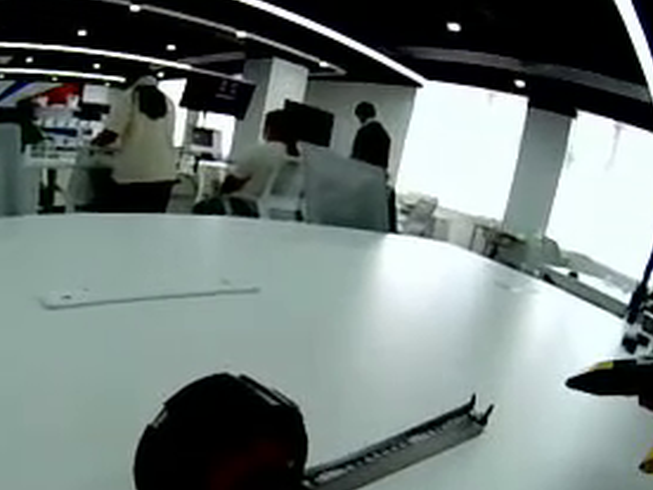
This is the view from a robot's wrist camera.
From the viewpoint of this photo, point (1, 370) is 0.3 m away.
A straight line from point (628, 233) to point (391, 88) would be 3.8 m long.
Along the camera's viewing axis, point (597, 249) is 5.0 m out.
From the camera's viewpoint, the farther of point (391, 88) and point (242, 245) is point (391, 88).
Along the camera's viewing axis, point (505, 214) is 5.8 m out.
The vector from point (242, 245) to point (597, 249) has a length of 5.2 m.
With point (391, 299) set to zero depth, point (628, 233) sits at 4.0 m.
